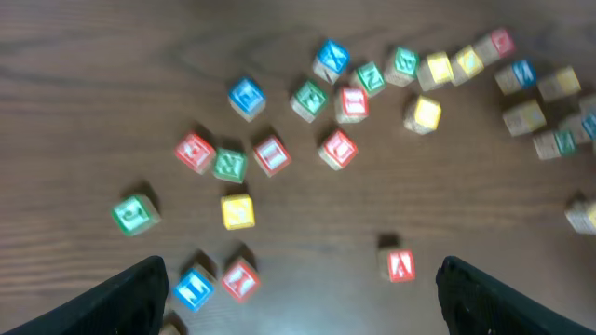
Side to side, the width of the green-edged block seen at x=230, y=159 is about 1.3 inches.
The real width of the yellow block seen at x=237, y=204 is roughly 1.3 inches.
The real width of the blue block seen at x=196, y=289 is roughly 1.2 inches.
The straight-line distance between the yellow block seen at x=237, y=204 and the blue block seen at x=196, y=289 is 3.7 inches.
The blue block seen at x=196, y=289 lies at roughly 12.0 inches from the camera.
